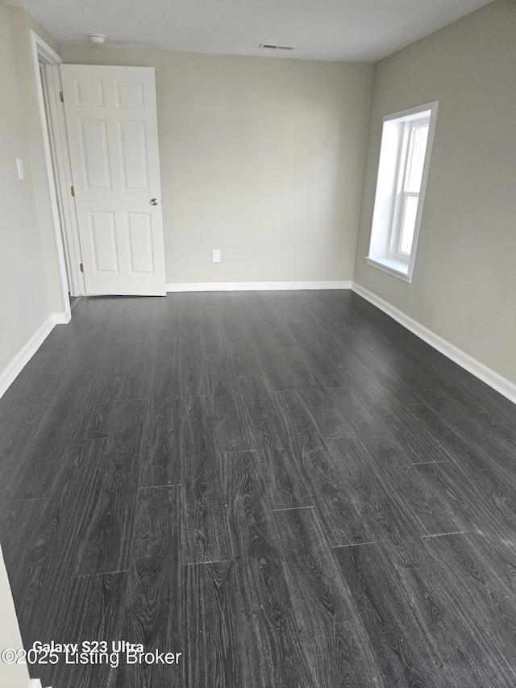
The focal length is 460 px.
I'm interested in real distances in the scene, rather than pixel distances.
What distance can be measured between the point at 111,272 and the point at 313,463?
333cm

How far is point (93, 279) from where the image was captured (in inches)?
184

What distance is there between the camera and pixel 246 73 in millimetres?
4402

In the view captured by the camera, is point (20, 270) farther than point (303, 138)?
No

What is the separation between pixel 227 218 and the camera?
4.82 metres

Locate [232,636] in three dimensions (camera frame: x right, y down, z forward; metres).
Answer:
(-0.07, 0.86, 1.34)

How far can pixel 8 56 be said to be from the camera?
3094 mm

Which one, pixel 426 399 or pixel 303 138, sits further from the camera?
pixel 303 138

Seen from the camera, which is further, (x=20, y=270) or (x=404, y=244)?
(x=404, y=244)

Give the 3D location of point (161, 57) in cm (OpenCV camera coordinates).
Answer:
(-89, -265, 424)

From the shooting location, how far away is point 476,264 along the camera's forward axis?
10.2 feet

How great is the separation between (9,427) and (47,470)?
506mm

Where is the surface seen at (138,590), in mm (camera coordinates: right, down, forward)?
(-386, 792, 1473)

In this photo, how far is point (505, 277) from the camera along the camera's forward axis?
2.85 meters

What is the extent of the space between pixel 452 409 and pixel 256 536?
60.3 inches

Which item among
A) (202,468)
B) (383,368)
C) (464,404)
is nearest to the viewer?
(202,468)

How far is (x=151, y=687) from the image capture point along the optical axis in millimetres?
1206

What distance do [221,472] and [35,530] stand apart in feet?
2.49

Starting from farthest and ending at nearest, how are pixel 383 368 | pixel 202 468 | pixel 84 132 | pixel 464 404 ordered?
pixel 84 132 > pixel 383 368 > pixel 464 404 > pixel 202 468

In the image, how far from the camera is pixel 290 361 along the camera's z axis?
10.7 feet

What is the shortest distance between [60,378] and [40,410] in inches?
16.5

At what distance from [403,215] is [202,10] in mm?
2529

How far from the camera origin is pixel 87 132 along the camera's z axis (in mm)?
4238
